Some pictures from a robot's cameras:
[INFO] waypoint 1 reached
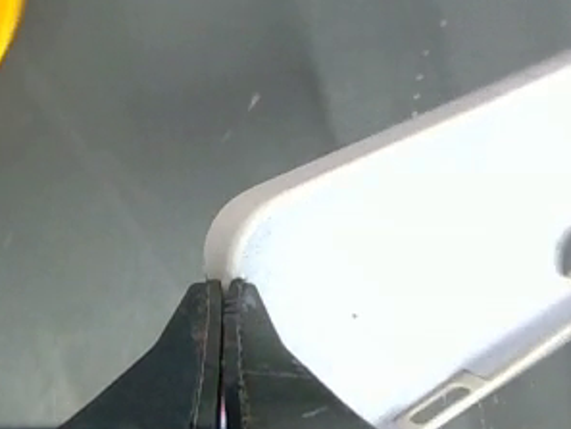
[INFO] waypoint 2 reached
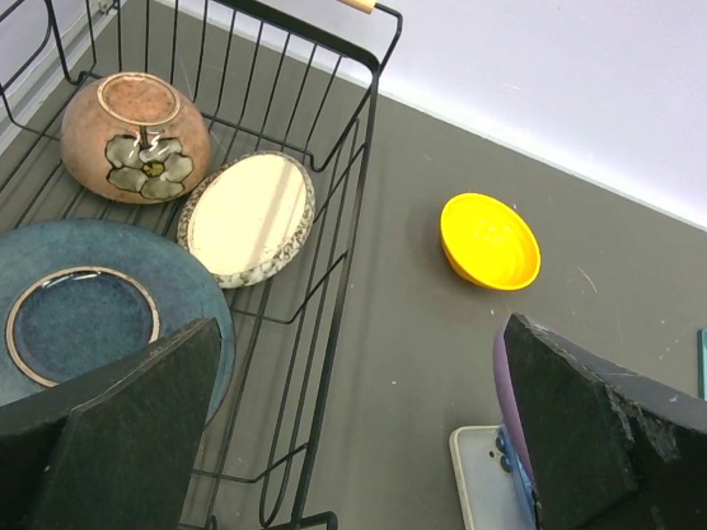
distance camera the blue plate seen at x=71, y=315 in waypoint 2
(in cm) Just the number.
33.9
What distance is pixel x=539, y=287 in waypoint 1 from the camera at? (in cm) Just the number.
23.0
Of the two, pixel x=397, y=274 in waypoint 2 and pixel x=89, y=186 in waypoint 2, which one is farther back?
pixel x=397, y=274 in waypoint 2
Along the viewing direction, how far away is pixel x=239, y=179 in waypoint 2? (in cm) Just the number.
47.9
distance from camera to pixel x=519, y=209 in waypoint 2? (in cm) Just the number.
67.8
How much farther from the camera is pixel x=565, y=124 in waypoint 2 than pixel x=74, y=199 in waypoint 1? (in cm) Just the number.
42.9
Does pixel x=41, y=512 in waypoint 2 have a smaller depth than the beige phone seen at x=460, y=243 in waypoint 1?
yes
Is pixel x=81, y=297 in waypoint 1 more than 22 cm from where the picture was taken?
yes
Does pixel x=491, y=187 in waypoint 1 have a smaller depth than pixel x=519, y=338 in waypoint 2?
no
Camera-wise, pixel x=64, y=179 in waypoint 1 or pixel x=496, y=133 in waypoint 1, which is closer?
pixel x=496, y=133 in waypoint 1
